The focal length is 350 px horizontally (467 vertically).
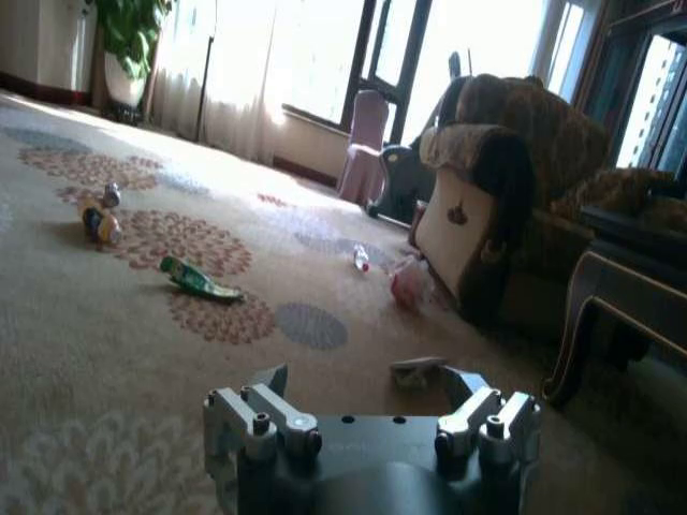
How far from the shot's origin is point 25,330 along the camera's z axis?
702 millimetres

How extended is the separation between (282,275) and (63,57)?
9.761 ft

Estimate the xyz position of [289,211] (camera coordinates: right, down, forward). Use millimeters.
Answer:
(-372, -241, 2259)

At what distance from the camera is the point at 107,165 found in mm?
1867

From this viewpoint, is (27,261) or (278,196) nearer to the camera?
(27,261)

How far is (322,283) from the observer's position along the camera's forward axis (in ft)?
4.67

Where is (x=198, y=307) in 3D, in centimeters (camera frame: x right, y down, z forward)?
(-41.9, 9.7, 98.1)

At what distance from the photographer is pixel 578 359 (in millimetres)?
1104

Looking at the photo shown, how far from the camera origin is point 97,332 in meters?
0.77

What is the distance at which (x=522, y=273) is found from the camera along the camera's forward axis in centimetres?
155.1

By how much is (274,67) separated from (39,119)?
2076 mm

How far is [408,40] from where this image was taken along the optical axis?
153.26 inches

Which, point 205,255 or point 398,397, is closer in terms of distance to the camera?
point 398,397

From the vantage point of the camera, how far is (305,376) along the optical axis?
2.856 feet

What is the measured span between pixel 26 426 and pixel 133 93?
3.14 meters

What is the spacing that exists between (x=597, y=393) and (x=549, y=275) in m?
0.40

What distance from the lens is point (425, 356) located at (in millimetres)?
1173

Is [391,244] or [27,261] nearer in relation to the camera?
[27,261]

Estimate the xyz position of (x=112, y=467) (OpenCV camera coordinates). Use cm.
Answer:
(-35.5, 23.4, 52.5)

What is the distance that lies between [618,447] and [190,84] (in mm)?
4018

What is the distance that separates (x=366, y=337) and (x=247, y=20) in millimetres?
3372

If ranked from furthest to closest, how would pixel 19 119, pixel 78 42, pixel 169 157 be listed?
pixel 78 42, pixel 169 157, pixel 19 119

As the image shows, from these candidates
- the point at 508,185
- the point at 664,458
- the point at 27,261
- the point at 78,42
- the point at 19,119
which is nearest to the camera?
the point at 27,261
